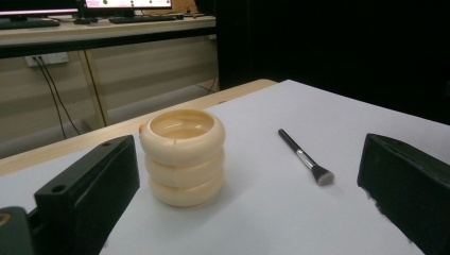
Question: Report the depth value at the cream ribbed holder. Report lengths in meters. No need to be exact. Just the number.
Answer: 0.25

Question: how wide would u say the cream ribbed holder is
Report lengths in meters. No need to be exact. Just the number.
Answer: 0.09

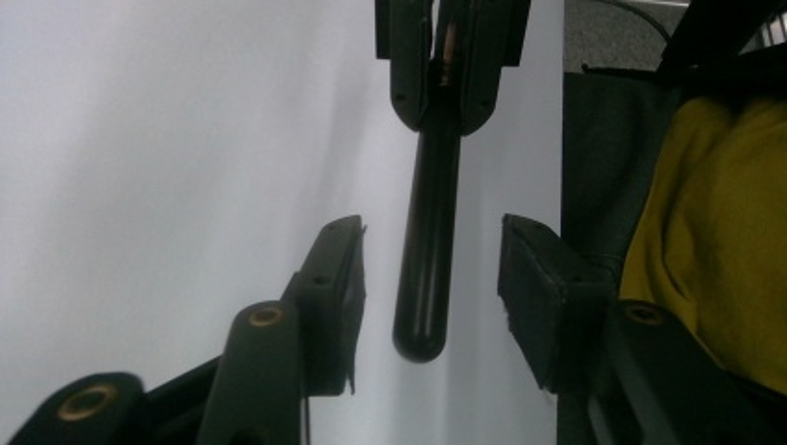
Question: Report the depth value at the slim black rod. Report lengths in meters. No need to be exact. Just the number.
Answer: 0.09

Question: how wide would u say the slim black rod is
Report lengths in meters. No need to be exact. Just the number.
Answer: 0.01

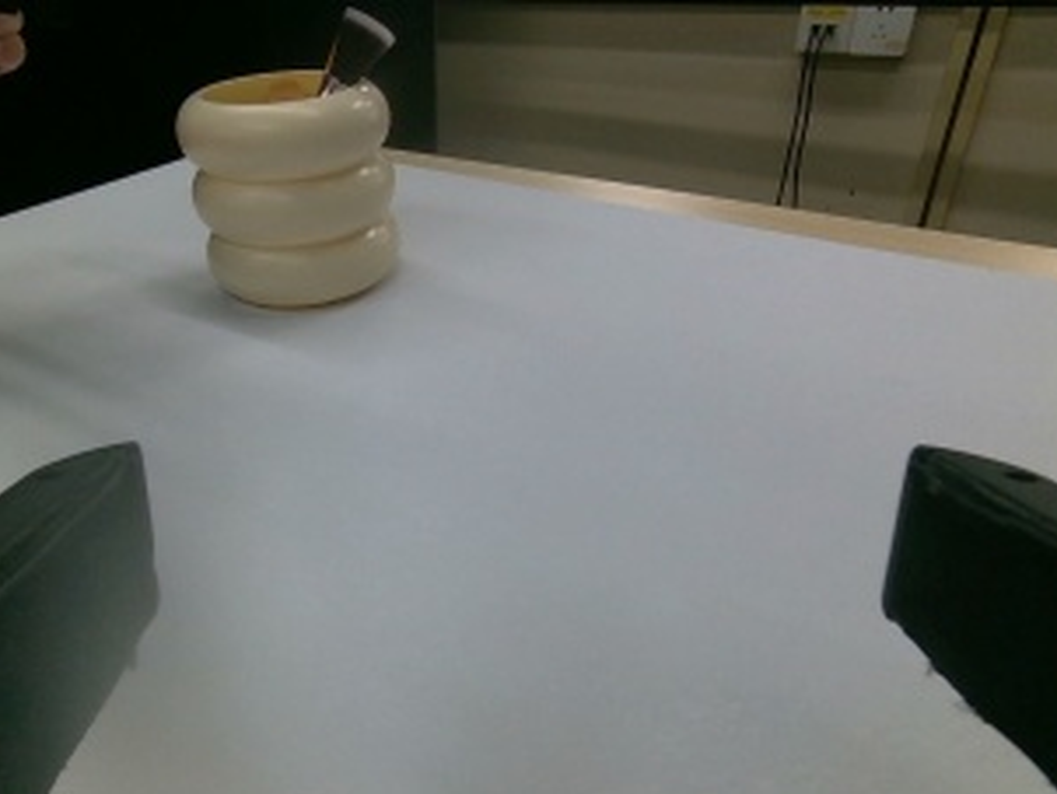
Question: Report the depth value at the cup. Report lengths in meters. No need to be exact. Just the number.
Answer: 0.34

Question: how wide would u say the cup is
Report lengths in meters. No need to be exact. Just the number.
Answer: 0.10

